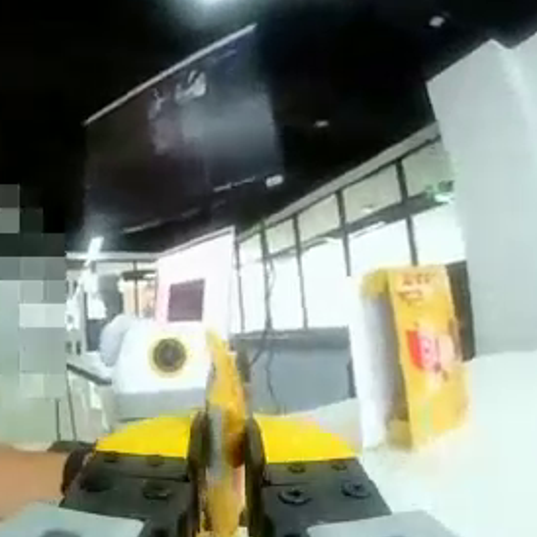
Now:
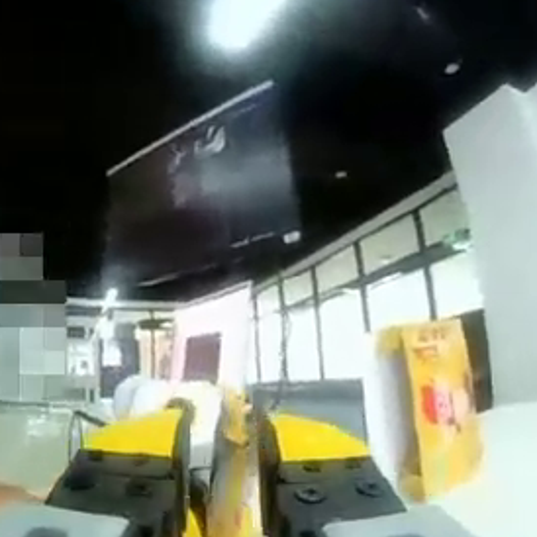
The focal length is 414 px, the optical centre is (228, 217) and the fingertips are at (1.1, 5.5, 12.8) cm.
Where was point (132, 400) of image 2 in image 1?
[120, 346]
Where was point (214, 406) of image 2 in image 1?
[202, 349]
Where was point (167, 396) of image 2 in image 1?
[155, 338]
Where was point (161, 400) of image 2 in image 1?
[149, 344]
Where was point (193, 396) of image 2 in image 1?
[179, 335]
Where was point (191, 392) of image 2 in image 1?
[177, 332]
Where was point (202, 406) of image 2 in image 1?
[186, 348]
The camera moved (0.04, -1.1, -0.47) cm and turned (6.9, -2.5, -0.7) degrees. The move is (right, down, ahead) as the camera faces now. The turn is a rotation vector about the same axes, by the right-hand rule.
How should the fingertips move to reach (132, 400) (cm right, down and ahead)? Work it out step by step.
Match in image 1: (120, 346)
Lens distortion: too large to triangulate
Estimated depth ≈ 26.2 cm
Right of the camera ≈ -6.7 cm
Down from the camera ≈ 12.8 cm
From the fingertips = (right, down, depth) - fingertips = (-6.7, 12.8, 26.2) - (1.1, 5.5, 12.8) = (-7.8, 7.3, 13.4) cm
Between the fingers? no
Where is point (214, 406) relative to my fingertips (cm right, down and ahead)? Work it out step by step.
Match in image 1: (202, 349)
Lens distortion: too large to triangulate
Estimated depth ≈ 26.3 cm
Right of the camera ≈ -1.0 cm
Down from the camera ≈ 13.0 cm
From the fingertips = (right, down, depth) - fingertips = (-1.0, 13.0, 26.3) - (1.1, 5.5, 12.8) = (-2.1, 7.5, 13.5) cm
Between the fingers? no
